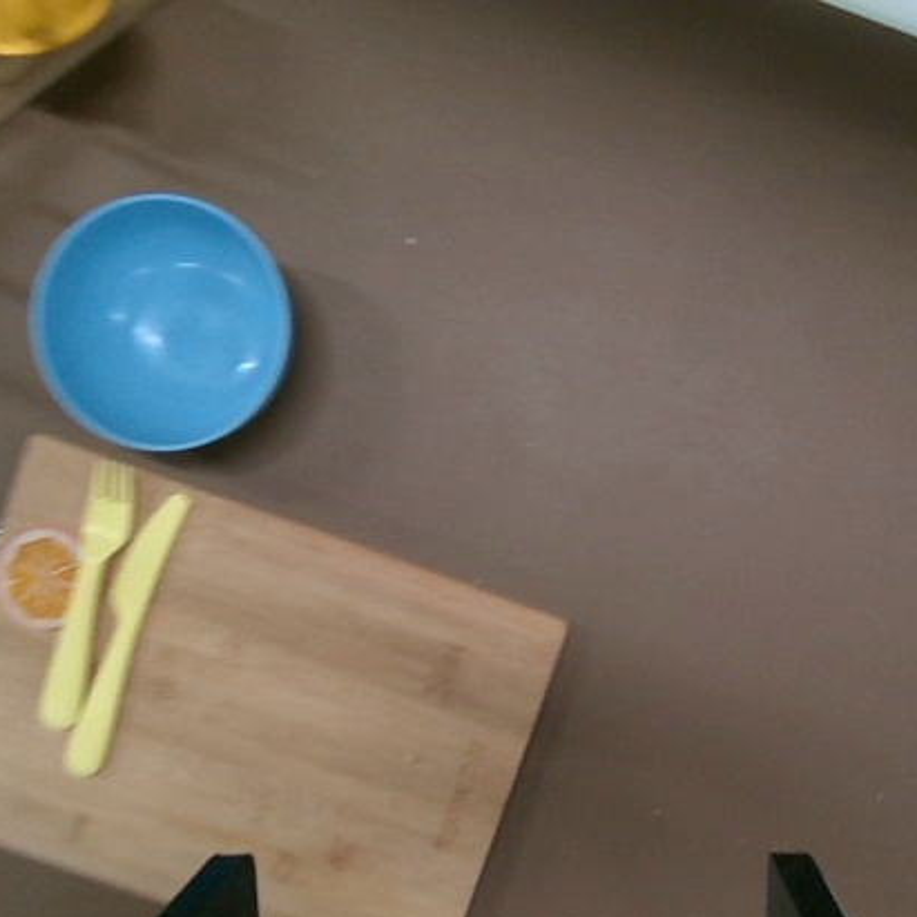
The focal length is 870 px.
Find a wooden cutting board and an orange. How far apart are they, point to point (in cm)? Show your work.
Wooden cutting board: pixel (331, 708), depth ≈ 50.1 cm
Orange: pixel (34, 585), depth ≈ 49.4 cm
Offset across the image ≈ 18.4 cm
Depth offset = 50.1 - 49.4 = 0.7 cm
Straight-line distance = √(offset across the image² + depth offset²) = √(18.4² + 0.7²) = 18.4 cm
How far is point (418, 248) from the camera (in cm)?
50.5
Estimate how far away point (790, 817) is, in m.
0.520
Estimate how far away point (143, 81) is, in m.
0.500
